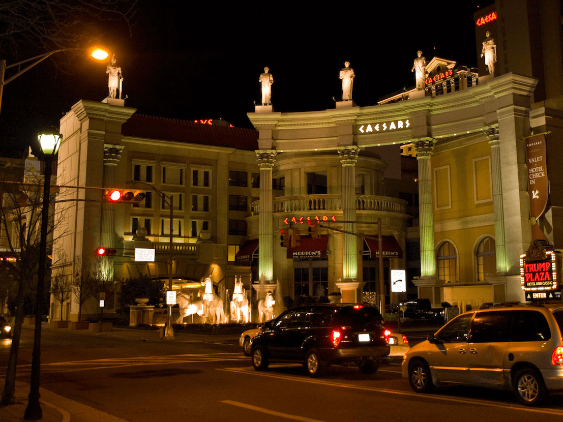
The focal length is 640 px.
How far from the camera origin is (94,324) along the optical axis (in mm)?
42594

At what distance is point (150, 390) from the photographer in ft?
47.4

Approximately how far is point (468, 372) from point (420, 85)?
32.8m

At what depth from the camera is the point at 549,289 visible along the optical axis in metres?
32.6

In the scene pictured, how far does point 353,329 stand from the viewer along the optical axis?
16416mm

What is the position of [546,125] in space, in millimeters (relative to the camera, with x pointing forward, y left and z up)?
(37995, -15825, 5078)

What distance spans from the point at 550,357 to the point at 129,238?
4535cm

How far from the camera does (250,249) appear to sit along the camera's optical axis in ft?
174

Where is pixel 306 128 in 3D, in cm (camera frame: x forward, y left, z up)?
(4551, -177, 587)

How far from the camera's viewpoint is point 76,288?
47032 millimetres

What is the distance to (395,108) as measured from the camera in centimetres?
4275

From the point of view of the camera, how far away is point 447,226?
45.9 meters

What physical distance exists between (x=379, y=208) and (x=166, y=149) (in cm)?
2019

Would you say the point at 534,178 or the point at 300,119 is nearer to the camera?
the point at 534,178

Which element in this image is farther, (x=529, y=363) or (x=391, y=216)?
(x=391, y=216)

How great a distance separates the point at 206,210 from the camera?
192 ft

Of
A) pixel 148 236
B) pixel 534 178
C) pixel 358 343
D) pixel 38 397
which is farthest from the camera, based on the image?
pixel 148 236

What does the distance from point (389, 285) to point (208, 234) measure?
16.4 m

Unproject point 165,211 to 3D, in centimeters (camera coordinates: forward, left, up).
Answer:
(5625, 1020, -2)

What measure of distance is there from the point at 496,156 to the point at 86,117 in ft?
100

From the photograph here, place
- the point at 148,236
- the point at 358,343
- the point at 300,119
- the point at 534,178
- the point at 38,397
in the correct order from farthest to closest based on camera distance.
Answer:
the point at 148,236 → the point at 300,119 → the point at 534,178 → the point at 358,343 → the point at 38,397

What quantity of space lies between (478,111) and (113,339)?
25.9m

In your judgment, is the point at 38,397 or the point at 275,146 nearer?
the point at 38,397
